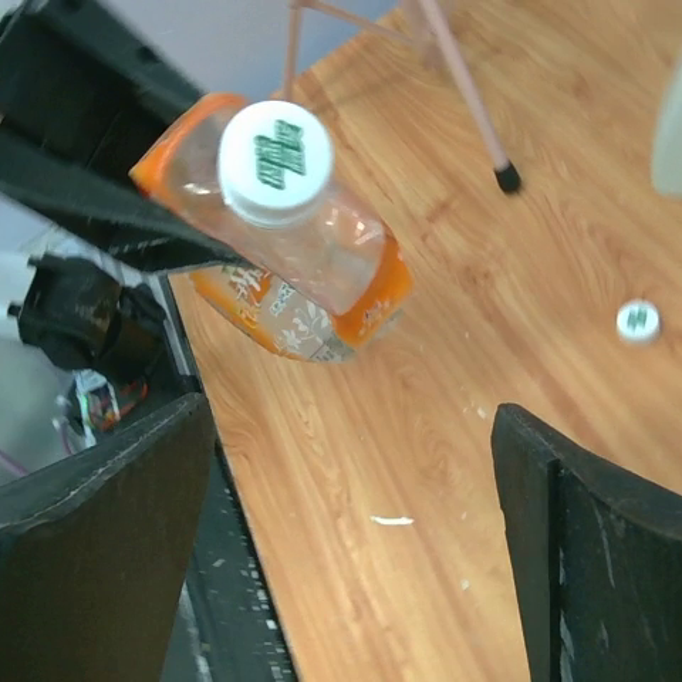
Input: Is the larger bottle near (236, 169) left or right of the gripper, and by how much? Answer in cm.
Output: It comes to 3 centimeters left.
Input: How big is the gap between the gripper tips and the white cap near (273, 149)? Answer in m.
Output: 0.07 meters from the fingertips.
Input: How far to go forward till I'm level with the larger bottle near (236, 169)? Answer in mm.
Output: About 52 millimeters, forward only.
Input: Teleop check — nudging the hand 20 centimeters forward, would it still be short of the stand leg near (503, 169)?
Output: yes
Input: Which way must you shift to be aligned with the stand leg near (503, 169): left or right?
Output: Going by the photo, right.
